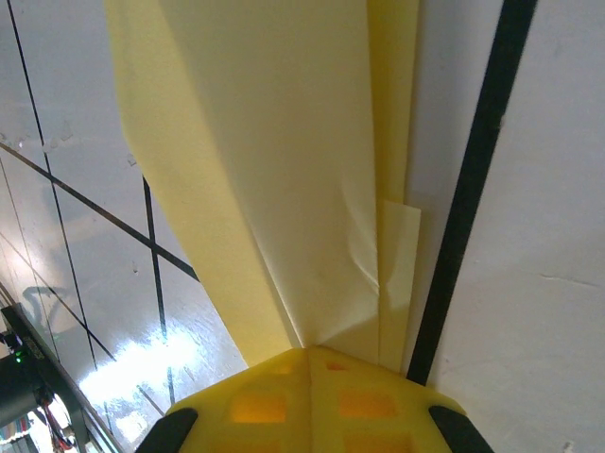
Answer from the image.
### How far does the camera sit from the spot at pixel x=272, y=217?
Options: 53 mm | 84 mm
84 mm

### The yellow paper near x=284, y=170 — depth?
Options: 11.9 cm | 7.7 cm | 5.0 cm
7.7 cm

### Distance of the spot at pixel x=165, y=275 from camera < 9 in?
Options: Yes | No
Yes

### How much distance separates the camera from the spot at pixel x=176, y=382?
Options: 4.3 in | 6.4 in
6.4 in

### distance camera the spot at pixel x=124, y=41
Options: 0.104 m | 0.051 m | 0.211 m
0.104 m

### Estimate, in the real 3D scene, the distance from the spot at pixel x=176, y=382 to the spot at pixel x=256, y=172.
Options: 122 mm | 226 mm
122 mm

